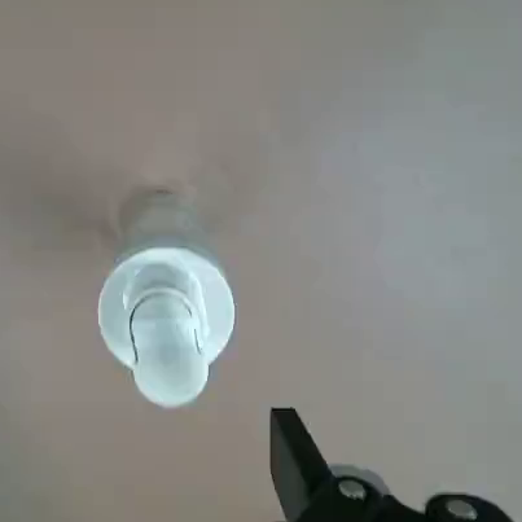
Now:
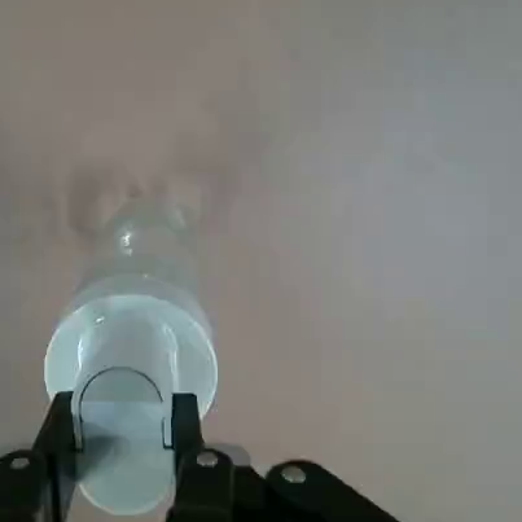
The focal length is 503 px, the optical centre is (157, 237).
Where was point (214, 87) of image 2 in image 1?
[126, 131]
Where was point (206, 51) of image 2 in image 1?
[116, 98]
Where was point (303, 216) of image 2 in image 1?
[221, 254]
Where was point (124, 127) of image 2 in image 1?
[42, 172]
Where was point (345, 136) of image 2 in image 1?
[257, 175]
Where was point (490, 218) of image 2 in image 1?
[409, 251]
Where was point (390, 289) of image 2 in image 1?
[314, 324]
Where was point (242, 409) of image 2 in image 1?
[174, 445]
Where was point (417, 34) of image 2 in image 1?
[320, 75]
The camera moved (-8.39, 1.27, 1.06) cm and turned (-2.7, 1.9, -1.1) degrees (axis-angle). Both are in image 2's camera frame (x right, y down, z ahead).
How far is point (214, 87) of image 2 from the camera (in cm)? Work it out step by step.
Same point in image 1: (126, 131)
Lens distortion: small
Corrected for the turn = (126, 131) rotated by (2.7, -1.9, 1.1) degrees = (111, 105)
Parallax in x = 111 − 214 = -103 px
Pixels from centre = 111 − 157 = -46 px
Depth = (focal length × move right − pixels from centre × move ahead) / parallax = (503 × (-8.39) − (-46) × 1.06) / (-103) = (-4220.17 − (-48.76)) / (-103) = -4171.41 / (-103) = 40.5 cm
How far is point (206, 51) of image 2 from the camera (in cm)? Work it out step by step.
Same point in image 1: (116, 98)
Lens distortion: small
Corrected for the turn = (116, 98) rotated by (2.7, -1.9, 1.1) degrees = (101, 71)
Parallax in x = 101 − 206 = -105 px
Pixels from centre = 101 − 157 = -56 px
Depth = (focal length × move right − pixels from centre × move ahead) / parallax = (503 × (-8.39) − (-56) × 1.06) / (-105) = (-4220.17 − (-59.36)) / (-105) = -4160.81 / (-105) = 39.6 cm
